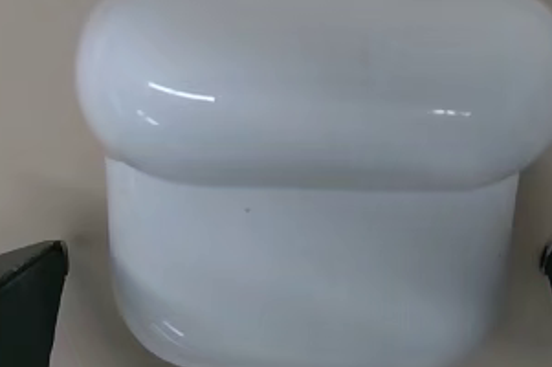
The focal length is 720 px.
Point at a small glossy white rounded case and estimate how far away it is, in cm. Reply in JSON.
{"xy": [320, 144], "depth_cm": 7.1}
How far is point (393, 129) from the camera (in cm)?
7.0
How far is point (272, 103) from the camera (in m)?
0.069
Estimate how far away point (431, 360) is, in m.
0.089
